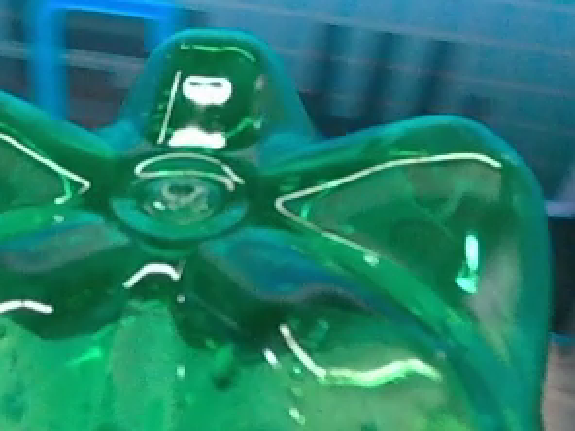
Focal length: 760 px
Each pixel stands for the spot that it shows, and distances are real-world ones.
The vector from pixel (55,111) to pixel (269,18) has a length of 0.214 m.
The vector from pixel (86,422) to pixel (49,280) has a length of 0.014 m.
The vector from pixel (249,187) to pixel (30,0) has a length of 0.566 m.
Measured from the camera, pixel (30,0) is 0.589 m away.
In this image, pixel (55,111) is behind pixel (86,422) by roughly 0.599 m.
